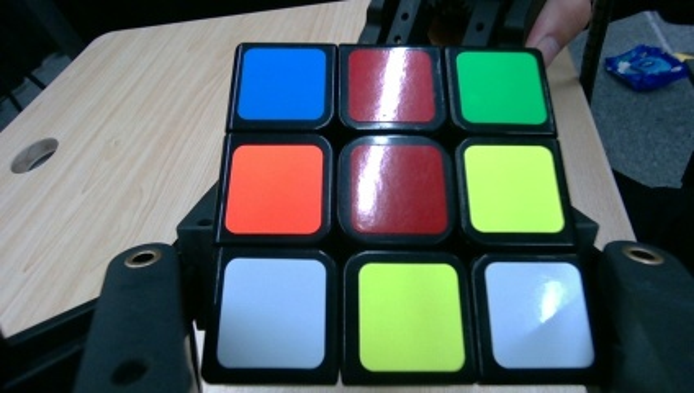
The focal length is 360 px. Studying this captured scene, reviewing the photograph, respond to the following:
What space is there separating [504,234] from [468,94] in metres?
0.031

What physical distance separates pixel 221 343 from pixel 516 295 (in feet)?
0.176

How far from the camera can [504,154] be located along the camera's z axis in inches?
2.88

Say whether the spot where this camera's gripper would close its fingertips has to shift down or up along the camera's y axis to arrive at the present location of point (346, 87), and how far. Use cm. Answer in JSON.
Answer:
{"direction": "up", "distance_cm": 2.6}

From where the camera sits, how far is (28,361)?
2.44 inches

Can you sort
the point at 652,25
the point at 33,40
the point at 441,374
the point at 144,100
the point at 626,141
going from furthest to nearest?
the point at 33,40, the point at 652,25, the point at 626,141, the point at 144,100, the point at 441,374

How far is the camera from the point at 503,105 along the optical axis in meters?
0.077

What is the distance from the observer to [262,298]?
0.065 metres

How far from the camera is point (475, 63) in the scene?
3.14 inches

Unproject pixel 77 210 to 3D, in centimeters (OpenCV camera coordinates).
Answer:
(-23.2, 1.2, 30.3)

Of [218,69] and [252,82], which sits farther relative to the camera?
[218,69]

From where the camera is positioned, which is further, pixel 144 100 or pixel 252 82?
pixel 144 100

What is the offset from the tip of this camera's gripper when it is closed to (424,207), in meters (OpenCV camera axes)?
(0.005, 0.000, -0.042)

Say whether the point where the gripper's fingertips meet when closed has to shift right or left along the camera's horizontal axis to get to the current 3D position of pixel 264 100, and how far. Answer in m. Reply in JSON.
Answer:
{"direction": "left", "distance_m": 0.028}

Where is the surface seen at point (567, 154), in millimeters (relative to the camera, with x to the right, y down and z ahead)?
(152, -29, 244)

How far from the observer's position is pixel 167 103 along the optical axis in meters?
0.377

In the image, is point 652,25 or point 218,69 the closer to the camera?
point 218,69

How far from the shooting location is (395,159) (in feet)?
0.236

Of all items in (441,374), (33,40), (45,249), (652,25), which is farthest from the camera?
(33,40)

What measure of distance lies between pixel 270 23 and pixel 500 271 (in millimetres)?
461

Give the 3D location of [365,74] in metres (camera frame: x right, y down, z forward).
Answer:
(0.004, -0.027, 0.080)

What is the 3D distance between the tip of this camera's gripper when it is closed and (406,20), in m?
0.098

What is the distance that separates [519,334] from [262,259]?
0.159 ft

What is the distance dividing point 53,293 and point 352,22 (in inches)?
15.00

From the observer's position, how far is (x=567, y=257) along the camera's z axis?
0.067 m

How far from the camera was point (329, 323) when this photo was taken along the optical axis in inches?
2.51

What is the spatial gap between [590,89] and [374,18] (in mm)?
214
